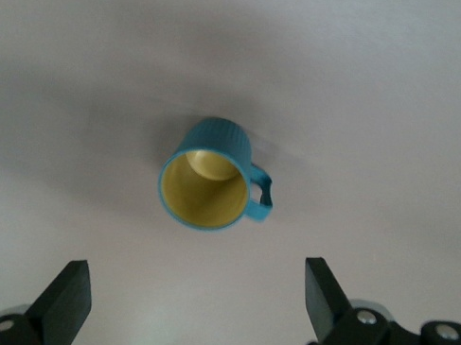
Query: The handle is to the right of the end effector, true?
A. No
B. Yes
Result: B
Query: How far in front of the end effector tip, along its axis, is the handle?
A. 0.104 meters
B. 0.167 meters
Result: B
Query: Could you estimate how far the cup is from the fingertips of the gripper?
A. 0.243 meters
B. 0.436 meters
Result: A
